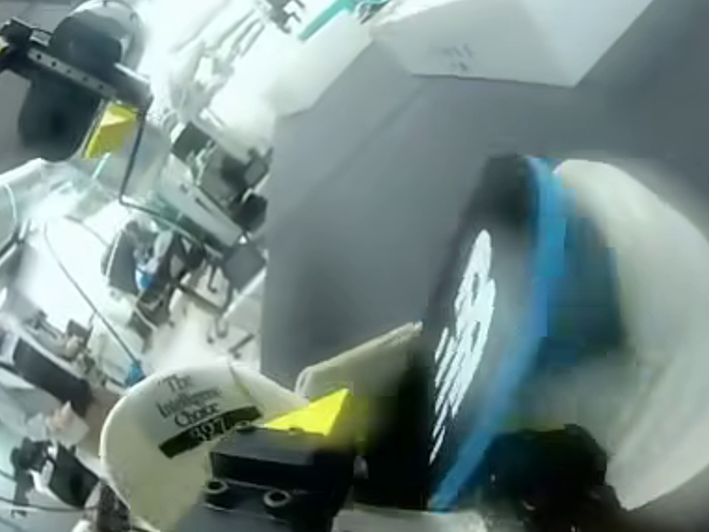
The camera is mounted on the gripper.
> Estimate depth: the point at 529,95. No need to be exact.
31 cm
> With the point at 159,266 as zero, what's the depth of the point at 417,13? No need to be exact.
-157 cm
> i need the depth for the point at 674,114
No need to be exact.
18 cm
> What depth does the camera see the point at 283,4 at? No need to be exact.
135 cm
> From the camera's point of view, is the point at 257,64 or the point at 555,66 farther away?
the point at 257,64
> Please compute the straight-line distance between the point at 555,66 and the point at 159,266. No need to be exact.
210 cm
